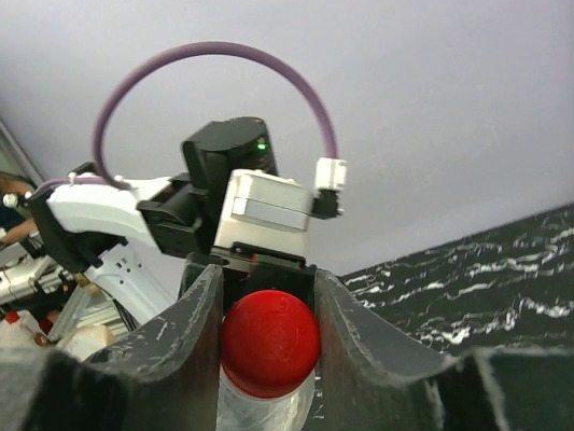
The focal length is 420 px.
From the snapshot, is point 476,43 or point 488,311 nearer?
point 488,311

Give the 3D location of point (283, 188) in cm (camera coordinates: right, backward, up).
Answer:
(-0.2, -22.9, 1.5)

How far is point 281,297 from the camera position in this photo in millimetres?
129

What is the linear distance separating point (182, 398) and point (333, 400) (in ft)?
0.148

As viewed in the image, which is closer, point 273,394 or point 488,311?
point 273,394

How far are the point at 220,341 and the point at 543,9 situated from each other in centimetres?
83.6

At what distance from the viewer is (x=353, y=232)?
2.921 feet

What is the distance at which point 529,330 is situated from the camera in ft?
2.062

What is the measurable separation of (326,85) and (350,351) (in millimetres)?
723

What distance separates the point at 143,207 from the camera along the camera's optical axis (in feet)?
1.264

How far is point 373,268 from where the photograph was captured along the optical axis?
87.1 centimetres

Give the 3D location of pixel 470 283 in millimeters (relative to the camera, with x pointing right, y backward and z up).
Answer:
(324, -746, -121)

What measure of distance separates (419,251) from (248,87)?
0.469m

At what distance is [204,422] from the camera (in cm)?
9.7

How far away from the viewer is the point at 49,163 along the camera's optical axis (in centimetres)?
78.9

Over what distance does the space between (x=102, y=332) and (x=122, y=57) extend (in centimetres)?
56.5

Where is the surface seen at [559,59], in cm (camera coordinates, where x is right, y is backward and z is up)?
(48.2, -75.3, 27.5)

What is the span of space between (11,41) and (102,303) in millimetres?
679

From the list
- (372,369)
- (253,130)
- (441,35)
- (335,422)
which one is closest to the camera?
(372,369)

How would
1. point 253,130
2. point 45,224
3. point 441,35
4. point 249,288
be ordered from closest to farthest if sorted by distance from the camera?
point 249,288 → point 253,130 → point 45,224 → point 441,35

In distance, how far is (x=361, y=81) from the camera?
2.478 ft

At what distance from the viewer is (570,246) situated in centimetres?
74.2

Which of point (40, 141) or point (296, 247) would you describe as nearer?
point (296, 247)
